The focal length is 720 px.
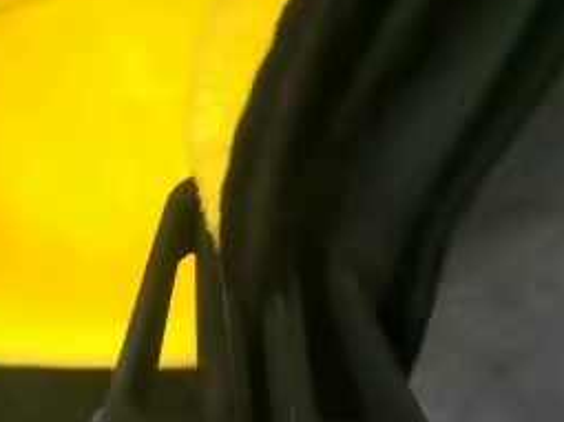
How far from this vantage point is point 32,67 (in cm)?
25.9

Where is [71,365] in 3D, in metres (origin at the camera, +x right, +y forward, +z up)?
(-0.073, 0.239, -0.054)

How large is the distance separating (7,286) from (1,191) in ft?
0.118

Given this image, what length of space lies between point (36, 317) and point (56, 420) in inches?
1.45

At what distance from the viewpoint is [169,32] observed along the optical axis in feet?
0.799

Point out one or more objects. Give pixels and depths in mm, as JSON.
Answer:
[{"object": "yellow towel", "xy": [38, 199], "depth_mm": 252}]

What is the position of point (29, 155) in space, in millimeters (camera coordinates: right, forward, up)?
(-93, 255, 20)

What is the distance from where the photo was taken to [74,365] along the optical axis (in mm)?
239

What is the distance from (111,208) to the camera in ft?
0.802

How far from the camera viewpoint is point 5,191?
256 millimetres

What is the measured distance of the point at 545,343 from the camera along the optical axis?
0.199 meters

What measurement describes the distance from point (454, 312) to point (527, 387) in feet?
0.086

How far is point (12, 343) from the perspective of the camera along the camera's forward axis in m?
0.244

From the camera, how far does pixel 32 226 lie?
0.252m
